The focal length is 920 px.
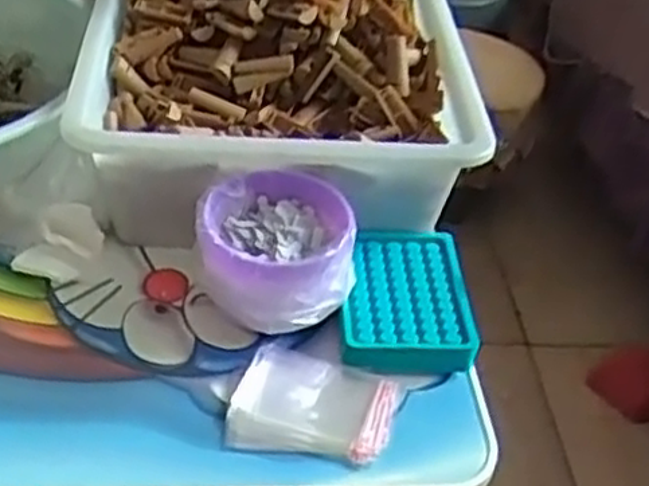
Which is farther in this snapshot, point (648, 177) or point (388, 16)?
point (648, 177)

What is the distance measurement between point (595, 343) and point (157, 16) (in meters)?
0.89

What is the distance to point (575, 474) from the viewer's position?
119.8 centimetres

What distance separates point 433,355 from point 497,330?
801mm

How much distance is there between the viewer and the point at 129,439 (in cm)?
60.2

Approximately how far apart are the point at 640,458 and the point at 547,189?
17.13 inches

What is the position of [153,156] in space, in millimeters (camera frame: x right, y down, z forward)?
(-124, -63, 660)

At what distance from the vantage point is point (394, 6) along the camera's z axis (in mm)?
785

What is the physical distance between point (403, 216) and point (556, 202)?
0.76 meters

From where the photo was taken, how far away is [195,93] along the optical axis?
74.6 centimetres

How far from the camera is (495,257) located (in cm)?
146.6

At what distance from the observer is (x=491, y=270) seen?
1459mm

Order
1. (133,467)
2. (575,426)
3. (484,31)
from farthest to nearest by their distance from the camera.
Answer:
(484,31) → (575,426) → (133,467)

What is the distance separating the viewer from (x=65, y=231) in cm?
71.0

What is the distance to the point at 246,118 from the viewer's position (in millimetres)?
737

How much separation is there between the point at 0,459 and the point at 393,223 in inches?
13.33

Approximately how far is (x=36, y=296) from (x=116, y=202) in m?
0.09

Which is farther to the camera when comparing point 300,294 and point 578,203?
point 578,203

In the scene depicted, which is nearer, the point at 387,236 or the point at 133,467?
the point at 133,467

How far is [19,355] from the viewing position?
2.129ft

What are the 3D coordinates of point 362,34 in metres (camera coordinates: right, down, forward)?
(0.031, -0.174, 0.765)

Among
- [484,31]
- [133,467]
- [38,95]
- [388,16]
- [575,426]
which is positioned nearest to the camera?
[133,467]

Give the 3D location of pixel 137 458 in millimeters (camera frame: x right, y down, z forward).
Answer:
(-121, 140, 589)
